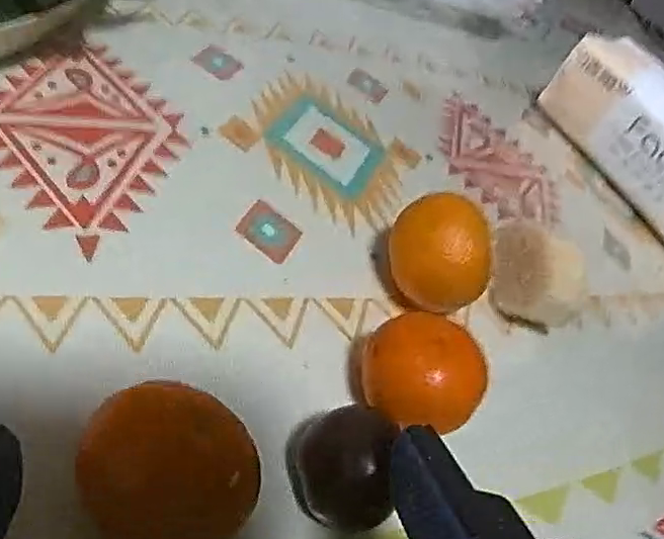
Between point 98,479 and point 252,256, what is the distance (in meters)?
0.093

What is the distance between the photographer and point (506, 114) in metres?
0.317

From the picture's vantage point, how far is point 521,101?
33.8cm

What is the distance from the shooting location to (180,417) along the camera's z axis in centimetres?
10.9

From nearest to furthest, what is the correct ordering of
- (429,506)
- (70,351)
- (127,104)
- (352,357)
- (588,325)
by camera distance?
(429,506), (70,351), (352,357), (127,104), (588,325)

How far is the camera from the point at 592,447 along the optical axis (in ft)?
0.642

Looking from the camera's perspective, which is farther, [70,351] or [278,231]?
[278,231]

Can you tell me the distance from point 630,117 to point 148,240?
0.837 ft

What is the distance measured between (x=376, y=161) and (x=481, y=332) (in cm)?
7.8

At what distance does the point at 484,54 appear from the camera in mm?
361

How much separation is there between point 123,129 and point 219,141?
0.033m

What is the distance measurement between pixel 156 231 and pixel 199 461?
8.4cm

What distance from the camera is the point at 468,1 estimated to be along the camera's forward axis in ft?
1.119

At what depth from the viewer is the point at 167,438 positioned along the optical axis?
105 millimetres

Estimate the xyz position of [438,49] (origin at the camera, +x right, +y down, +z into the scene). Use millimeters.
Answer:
(64, -123, 335)

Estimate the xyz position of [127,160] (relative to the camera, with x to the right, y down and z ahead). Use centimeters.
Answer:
(-6.3, -3.4, 18.4)

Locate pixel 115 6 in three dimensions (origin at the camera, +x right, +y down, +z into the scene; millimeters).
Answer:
(-88, -114, 237)

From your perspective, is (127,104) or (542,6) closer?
(127,104)

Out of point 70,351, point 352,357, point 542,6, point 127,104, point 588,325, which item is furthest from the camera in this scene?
point 542,6

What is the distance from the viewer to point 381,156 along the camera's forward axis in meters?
0.241

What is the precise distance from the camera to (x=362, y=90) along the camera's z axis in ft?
0.878

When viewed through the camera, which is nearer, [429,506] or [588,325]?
[429,506]

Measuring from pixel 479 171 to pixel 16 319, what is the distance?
0.200 meters
